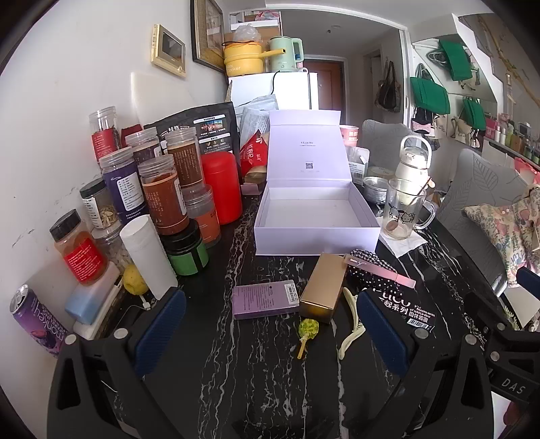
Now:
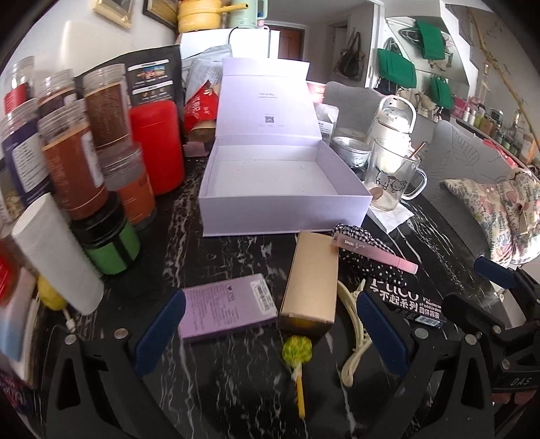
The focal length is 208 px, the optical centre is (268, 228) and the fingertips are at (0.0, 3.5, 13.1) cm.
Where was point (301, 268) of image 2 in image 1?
[317, 275]
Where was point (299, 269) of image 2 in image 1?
[316, 276]
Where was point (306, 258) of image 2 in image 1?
[322, 269]
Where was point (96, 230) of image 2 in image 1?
[180, 243]
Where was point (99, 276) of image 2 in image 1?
[175, 275]
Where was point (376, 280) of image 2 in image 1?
[375, 289]
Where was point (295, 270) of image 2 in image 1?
[313, 276]
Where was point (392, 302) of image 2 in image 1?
[385, 305]
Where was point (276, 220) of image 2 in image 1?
[309, 246]
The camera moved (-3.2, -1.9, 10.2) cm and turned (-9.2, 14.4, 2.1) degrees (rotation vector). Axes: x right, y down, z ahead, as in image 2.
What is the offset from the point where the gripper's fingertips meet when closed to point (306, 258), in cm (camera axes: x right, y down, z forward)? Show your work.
Match in image 1: (322, 269)
Lens distortion: small
With the camera's turn undone = (322, 269) rotated by (9.2, -14.4, -2.1) degrees = (269, 233)
Disparity in x = 269 − 306 = -37 px
Pixels from centre = 269 − 268 = 1 px
Depth = (focal length × move right − pixels from centre × move ahead) ÷ disparity = (208 × (-3.2) − 1 × 10.2) ÷ (-37) = (-665.6 − 10.2) ÷ (-37) = -675.8 ÷ (-37) = 18.3 cm
Right of the camera = (x − centre x) × depth ÷ focal length = (306 − 268) × 18.3 ÷ 208 = 3.3 cm
Down from the camera = (y − centre y) × depth ÷ focal length = (258 − 228) × 18.3 ÷ 208 = 2.6 cm
Offset = (right, down, depth) − fingertips = (3.3, 2.6, 18.3) − (0.0, 3.5, 13.1) = (3.3, -0.9, 5.2) cm
Between the fingers? no
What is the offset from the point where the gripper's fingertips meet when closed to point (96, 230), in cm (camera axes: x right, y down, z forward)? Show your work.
Match in image 1: (180, 243)
Lens distortion: large, but it has little effect on this depth
With the camera's turn undone = (180, 243) rotated by (9.2, -14.4, -2.1) degrees = (109, 214)
Disparity in y = 214 − 230 = -16 px
Pixels from centre = 214 − 228 = -14 px
Depth = (focal length × move down − pixels from centre × move ahead) ÷ disparity = (208 × (-1.9) − (-14) × 10.2) ÷ (-16) = (-395.2 − (-142.8)) ÷ (-16) = -252.4 ÷ (-16) = 15.8 cm
Right of the camera ≈ -17.6 cm
Down from the camera ≈ 0.2 cm
Offset = (right, down, depth) − fingertips = (-17.6, 0.2, 15.8) − (0.0, 3.5, 13.1) = (-17.6, -3.3, 2.7) cm
Between the fingers? no
